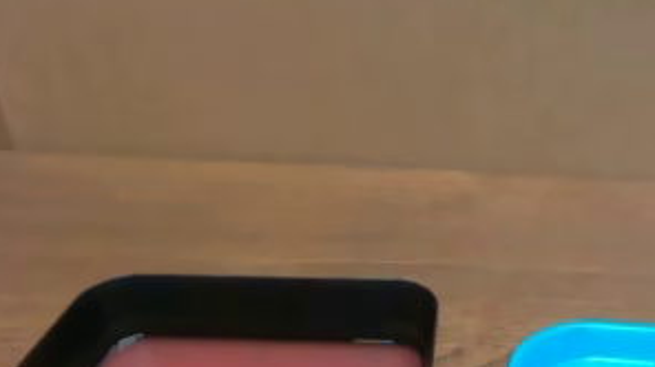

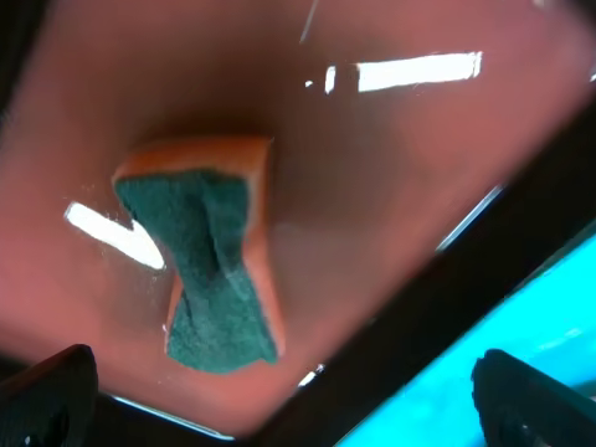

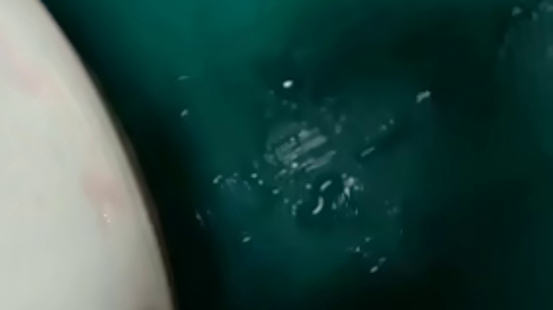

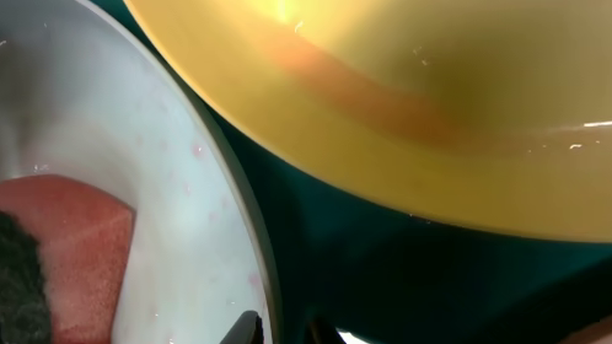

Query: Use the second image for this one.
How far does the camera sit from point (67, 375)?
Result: 3.2 in
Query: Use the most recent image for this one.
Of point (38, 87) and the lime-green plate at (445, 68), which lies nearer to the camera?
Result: the lime-green plate at (445, 68)
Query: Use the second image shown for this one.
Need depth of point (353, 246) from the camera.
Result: 6.9 in
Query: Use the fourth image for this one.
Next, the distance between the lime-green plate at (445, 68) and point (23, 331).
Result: 5.1 in
